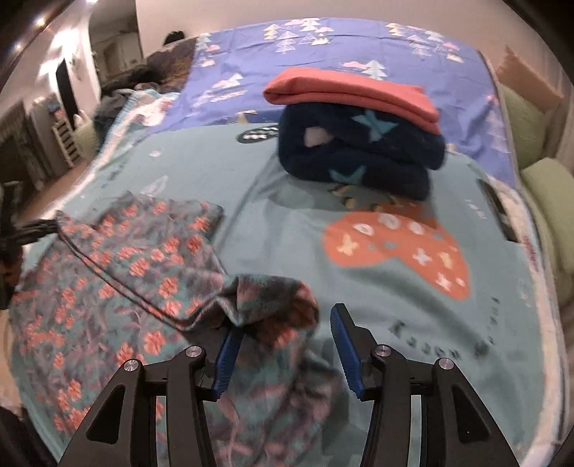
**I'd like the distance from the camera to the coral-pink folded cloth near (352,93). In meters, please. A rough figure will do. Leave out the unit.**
0.17

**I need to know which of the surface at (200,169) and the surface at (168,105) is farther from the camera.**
surface at (168,105)

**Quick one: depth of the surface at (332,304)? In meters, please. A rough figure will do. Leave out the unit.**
0.15

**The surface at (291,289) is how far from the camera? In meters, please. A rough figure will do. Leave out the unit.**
0.11

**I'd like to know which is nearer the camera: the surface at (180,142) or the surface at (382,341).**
surface at (382,341)

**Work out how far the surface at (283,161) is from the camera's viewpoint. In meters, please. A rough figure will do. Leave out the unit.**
0.24

